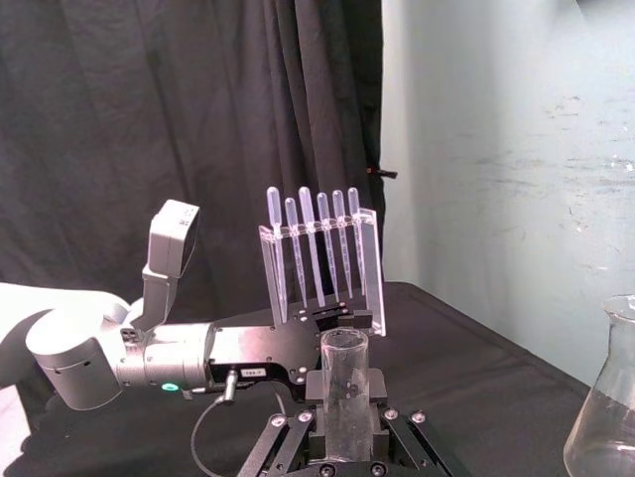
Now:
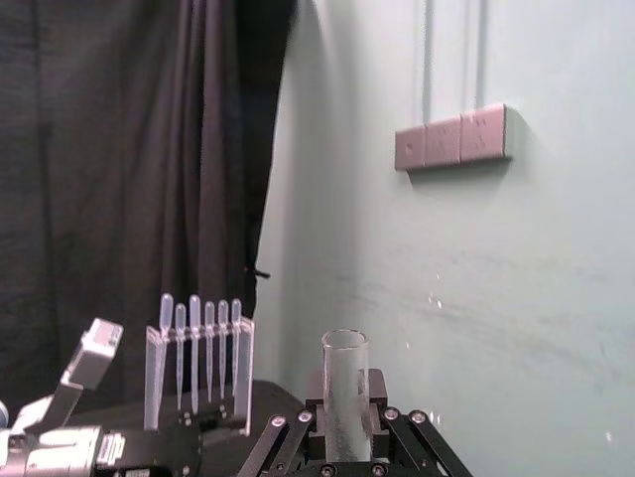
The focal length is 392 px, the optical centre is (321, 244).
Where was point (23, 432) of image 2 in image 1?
[131, 327]
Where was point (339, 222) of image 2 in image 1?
[473, 91]
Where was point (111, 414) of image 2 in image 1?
[250, 318]
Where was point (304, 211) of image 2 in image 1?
[428, 90]
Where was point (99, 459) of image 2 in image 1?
[212, 356]
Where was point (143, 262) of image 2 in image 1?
[265, 176]
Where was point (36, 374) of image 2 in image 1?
[196, 288]
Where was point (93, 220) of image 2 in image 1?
[213, 140]
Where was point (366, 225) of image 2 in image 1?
[510, 85]
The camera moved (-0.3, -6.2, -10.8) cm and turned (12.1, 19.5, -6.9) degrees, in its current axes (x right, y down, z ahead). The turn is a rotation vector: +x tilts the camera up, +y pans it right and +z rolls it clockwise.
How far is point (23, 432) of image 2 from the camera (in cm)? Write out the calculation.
In image 1: (131, 327)
Lens distortion: small
With the camera's turn undone = (131, 327) rotated by (-12.1, -19.5, 6.9) degrees = (-123, 417)
Disparity in x = -123 - 23 = -146 px
Pixels from centre = -123 - 321 = -444 px
Depth = (focal length × move right - pixels from centre × move ahead) / disparity = (392 × (-0.3) - (-444) × (-10.8)) / (-146) = (-117.6 - 4795.2) / (-146) = -4912.8 / (-146) = 33.6 cm
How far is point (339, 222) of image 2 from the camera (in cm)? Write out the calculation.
In image 1: (473, 91)
Lens distortion: small
With the camera's turn undone = (473, 91) rotated by (-12.1, -19.5, 6.9) degrees = (339, 197)
Disparity in y = 197 - 222 = -25 px
Pixels from centre = 197 - 244 = -47 px
Depth = (focal length × move down - pixels from centre × move ahead) / disparity = (392 × (-6.2) - (-47) × (-10.8)) / (-25) = (-2430.4 - 507.6) / (-25) = -2938 / (-25) = 117.5 cm
